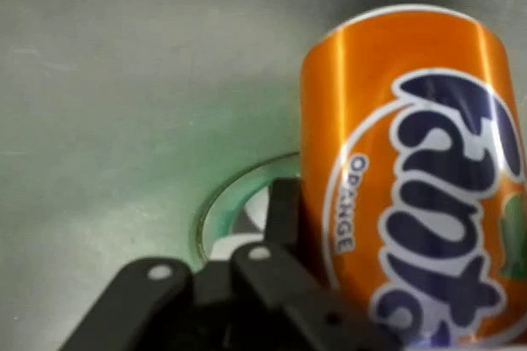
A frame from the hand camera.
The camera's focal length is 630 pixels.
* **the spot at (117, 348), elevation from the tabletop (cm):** 10.9
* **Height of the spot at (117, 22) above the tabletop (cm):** 0.0
